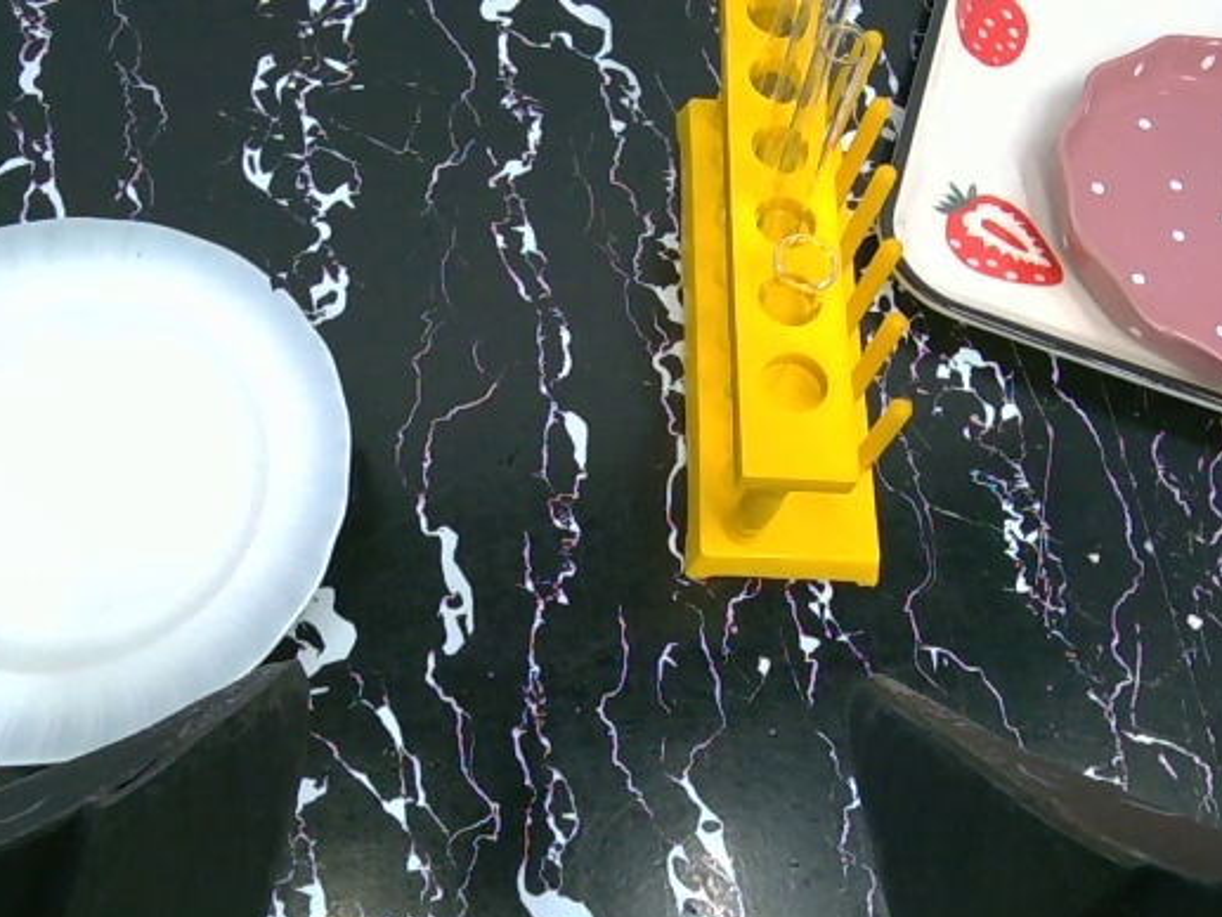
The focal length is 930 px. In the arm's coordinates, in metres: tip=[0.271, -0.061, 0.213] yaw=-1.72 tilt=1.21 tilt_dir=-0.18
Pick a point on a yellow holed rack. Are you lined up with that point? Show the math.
Yellow holed rack: at (783, 447)
Spot straight below the gripper: (540, 810)
Error right in the picture: about 0.071 m
Error up in the picture: about 0.105 m
Picture right, in the arm's axes = (cos(yaw), sin(yaw)) = (cos(-1.72), sin(-1.72)) = (-0.149, -0.989)
Picture up, in the arm's axes = (-sin(yaw), cos(yaw)) = (0.989, -0.149)
Move = error right * picture right + error up * picture up = 0.071 * (-0.149, -0.989) + 0.105 * (0.989, -0.149) = (0.093, -0.086) m
Target = tip + move = (0.271, -0.061) + (0.093, -0.086) = (0.364, -0.147) m
Distance to move = sqrt(0.093^2 + (-0.086)^2) = 0.127 m
Lined up (within 0.02 m)? 0.127 >= 0.02, so no
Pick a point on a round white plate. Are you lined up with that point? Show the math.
Round white plate: at (95, 426)
Spot straight below the gripper: (540, 810)
Error right in the picture: about -0.179 m
Error up in the picture: about 0.140 m
Picture right, in the arm's axes = (cos(yaw), sin(yaw)) = (cos(-1.72), sin(-1.72)) = (-0.149, -0.989)
Picture up, in the arm's axes = (-sin(yaw), cos(yaw)) = (0.989, -0.149)
Move = error right * picture right + error up * picture up = -0.179 * (-0.149, -0.989) + 0.140 * (0.989, -0.149) = (0.165, 0.156) m
Target = tip + move = (0.271, -0.061) + (0.165, 0.156) = (0.436, 0.095) m
Distance to move = sqrt(0.165^2 + 0.156^2) = 0.227 m
Lined up (within 0.02 m)? 0.227 >= 0.02, so no
